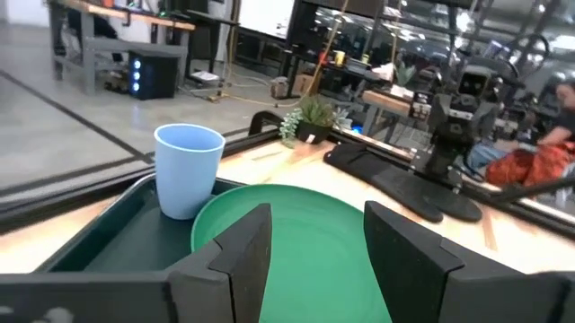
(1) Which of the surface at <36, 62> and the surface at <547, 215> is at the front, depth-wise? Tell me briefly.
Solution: The surface at <547, 215>, it seems.
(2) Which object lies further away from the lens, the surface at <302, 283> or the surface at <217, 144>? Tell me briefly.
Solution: The surface at <217, 144> is further away.
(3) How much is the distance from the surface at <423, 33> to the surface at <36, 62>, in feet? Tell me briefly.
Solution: ~15.2 feet
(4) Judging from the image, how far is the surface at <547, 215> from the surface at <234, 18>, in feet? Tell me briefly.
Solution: Around 13.4 feet.
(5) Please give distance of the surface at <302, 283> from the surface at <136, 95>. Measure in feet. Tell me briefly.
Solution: Estimated: 10.5 feet.
